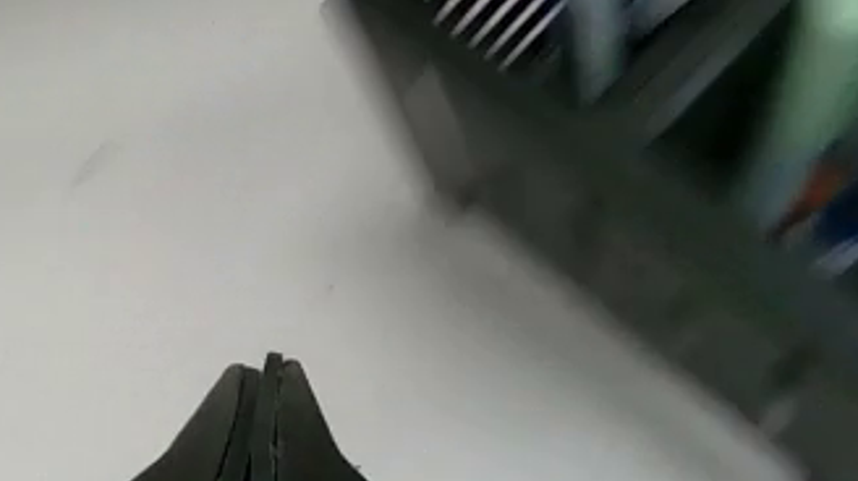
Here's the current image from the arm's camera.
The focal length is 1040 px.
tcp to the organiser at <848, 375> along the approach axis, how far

4.2 cm or so.

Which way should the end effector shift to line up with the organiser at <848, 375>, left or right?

I'm going with right.

